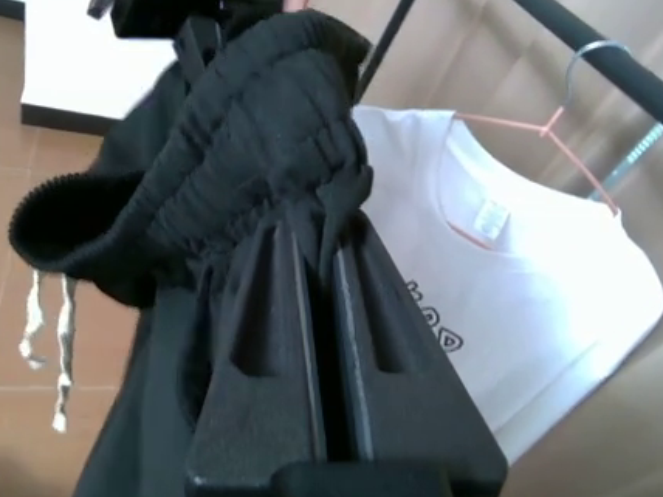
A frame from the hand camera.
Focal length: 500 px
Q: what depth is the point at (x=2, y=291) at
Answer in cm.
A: 125.2 cm.
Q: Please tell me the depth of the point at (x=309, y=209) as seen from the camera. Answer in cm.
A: 12.3 cm.
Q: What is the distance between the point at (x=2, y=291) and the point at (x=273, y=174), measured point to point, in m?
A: 1.430 m.
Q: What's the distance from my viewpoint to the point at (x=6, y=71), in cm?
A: 184.9 cm.
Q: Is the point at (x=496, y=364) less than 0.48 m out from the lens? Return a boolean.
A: False
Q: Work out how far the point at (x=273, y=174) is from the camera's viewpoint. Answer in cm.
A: 12.8 cm.
